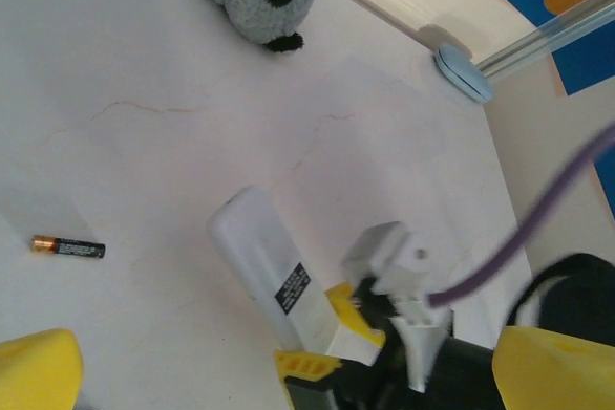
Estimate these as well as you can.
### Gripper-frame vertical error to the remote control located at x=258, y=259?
Down 7.8 centimetres

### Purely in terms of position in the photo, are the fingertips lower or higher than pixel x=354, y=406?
Higher

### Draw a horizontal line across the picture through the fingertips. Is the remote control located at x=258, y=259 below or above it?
Above

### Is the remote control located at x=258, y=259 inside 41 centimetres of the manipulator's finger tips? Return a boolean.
True

